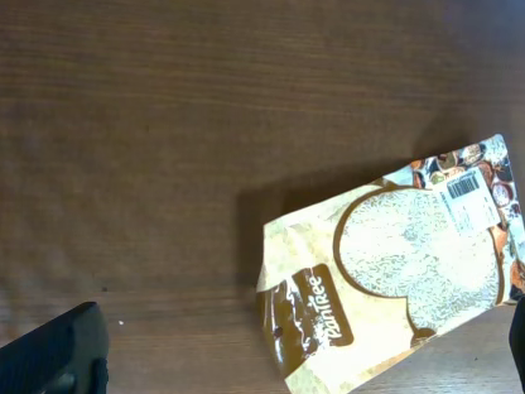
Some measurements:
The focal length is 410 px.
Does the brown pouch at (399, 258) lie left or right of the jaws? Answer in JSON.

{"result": "right"}

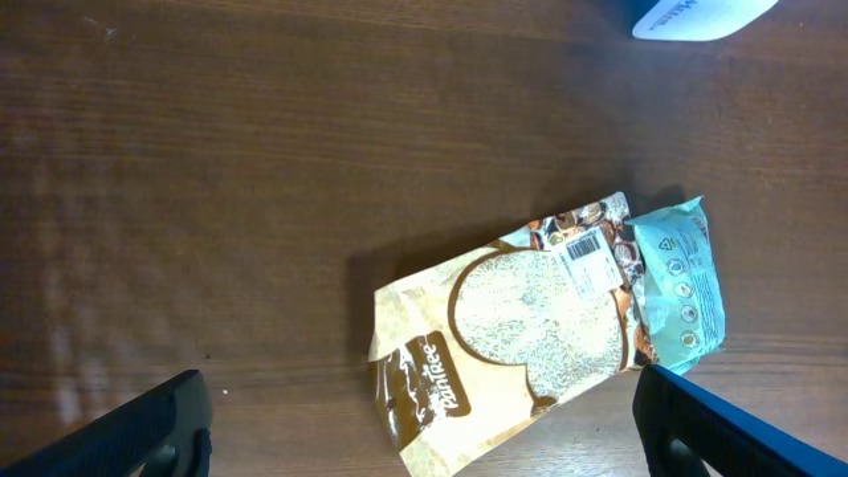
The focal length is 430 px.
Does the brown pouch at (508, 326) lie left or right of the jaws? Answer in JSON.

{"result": "right"}

